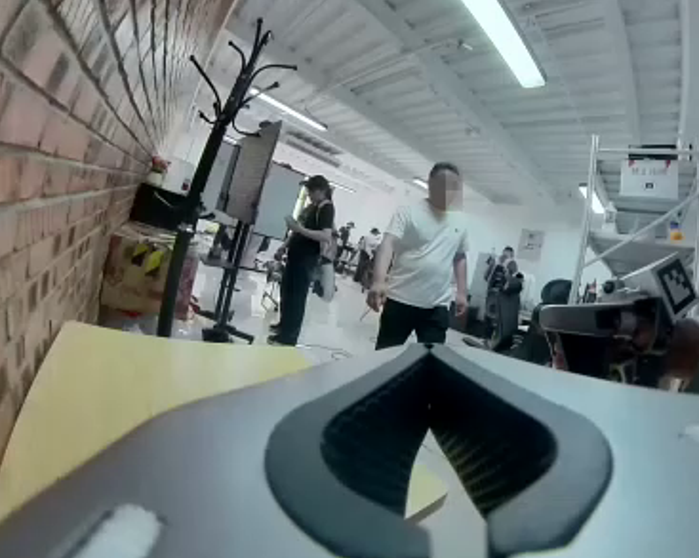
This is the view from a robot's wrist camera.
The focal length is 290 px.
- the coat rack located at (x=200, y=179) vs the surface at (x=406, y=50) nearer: the coat rack located at (x=200, y=179)
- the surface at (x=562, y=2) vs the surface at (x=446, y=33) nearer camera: the surface at (x=562, y=2)
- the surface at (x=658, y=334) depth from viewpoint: 19 centimetres
